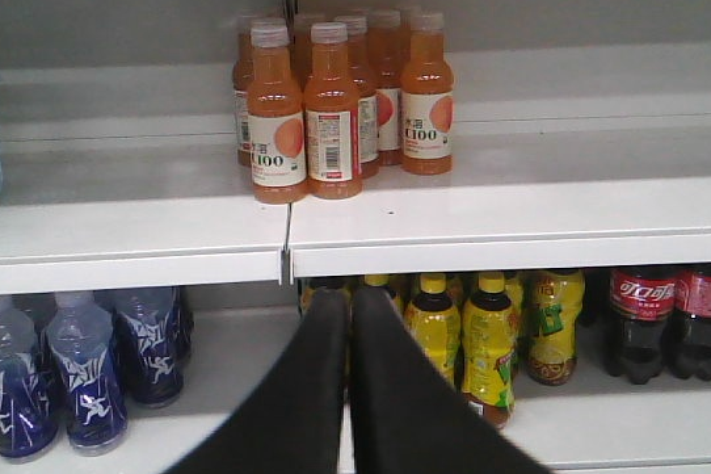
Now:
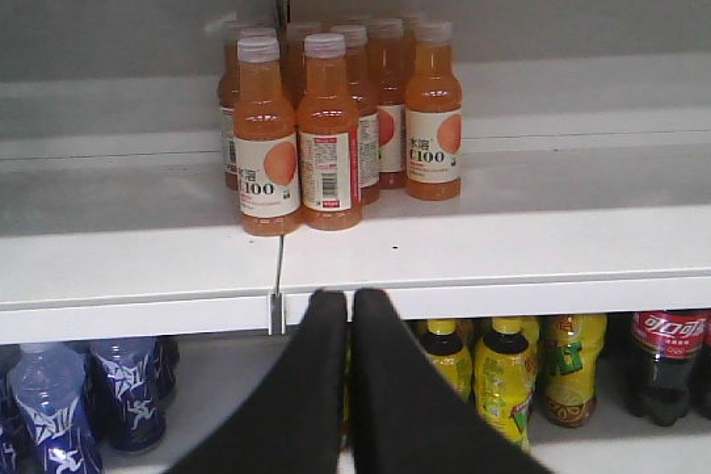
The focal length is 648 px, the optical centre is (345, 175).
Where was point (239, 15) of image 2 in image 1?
[251, 8]
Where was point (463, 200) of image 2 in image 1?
[454, 175]
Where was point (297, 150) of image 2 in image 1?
[303, 126]
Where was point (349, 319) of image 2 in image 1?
on the gripper
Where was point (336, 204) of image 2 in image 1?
[338, 175]
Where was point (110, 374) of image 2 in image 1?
[134, 332]
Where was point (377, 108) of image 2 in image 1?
[376, 91]
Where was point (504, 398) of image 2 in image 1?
[489, 350]
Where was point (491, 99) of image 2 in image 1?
[482, 85]
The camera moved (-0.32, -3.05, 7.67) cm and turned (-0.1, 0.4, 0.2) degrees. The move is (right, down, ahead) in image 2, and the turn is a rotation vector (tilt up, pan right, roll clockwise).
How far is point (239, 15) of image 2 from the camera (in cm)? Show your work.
In image 1: (251, 8)
Lens distortion: small
With the camera's turn undone = (251, 8) rotated by (0.1, -0.4, -0.2) degrees = (246, 7)
Shift in y = 7 - 15 = -8 px, too small to triangulate
Depth ≈ 82.4 cm
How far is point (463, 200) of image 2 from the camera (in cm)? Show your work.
In image 1: (454, 175)
Lens distortion: small
With the camera's turn undone = (454, 175) rotated by (0.1, -0.4, -0.2) degrees = (449, 173)
Shift in y = 173 - 200 = -27 px
Pixels from centre = 173 - 175 = -2 px
Depth = (focal length × move down - pixels from centre × move ahead) / shift = (648 × (-3.05) - (-2) × 7.67) / (-27) = (-1976.4 - (-15.34)) / (-27) = -1961.06 / (-27) = 72.6 cm
